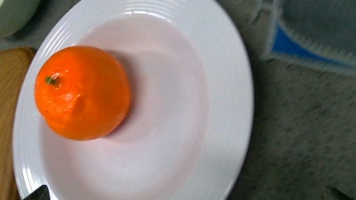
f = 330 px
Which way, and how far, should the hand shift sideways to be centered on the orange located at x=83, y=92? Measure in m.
Roughly 0.056 m to the left.
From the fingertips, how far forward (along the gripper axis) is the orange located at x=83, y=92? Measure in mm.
Around 133 mm forward.
